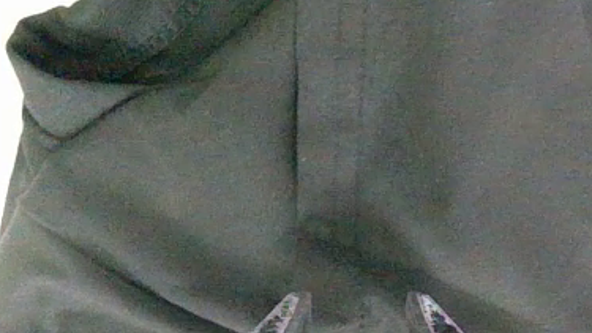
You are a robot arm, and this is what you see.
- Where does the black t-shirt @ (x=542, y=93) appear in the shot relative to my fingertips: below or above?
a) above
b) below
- a
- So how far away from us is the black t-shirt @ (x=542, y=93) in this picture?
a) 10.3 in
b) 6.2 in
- b
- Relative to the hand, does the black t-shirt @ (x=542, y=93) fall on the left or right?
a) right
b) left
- a
